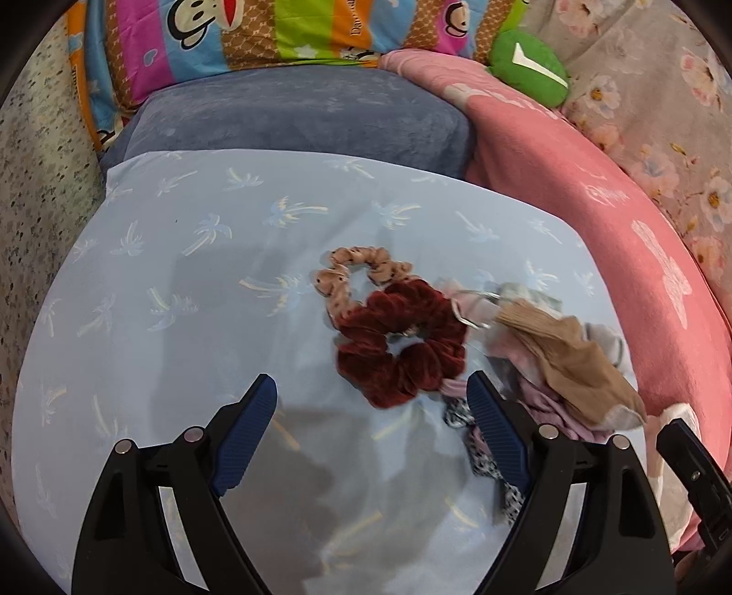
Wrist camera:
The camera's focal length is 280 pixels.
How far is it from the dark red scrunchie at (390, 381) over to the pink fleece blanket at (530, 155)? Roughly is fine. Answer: 20 in
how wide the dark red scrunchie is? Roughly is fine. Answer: 3 in
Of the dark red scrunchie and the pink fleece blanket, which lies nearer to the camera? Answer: the dark red scrunchie
